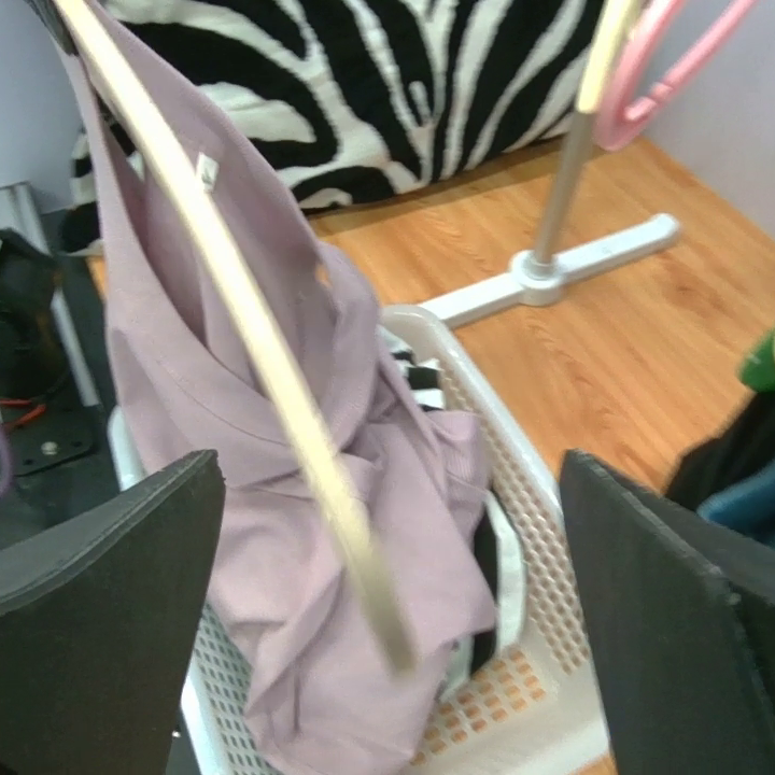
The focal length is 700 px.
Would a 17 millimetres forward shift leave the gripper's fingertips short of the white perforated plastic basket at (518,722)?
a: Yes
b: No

a: Yes

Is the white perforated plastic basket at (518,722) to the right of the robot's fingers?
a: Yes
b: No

a: Yes

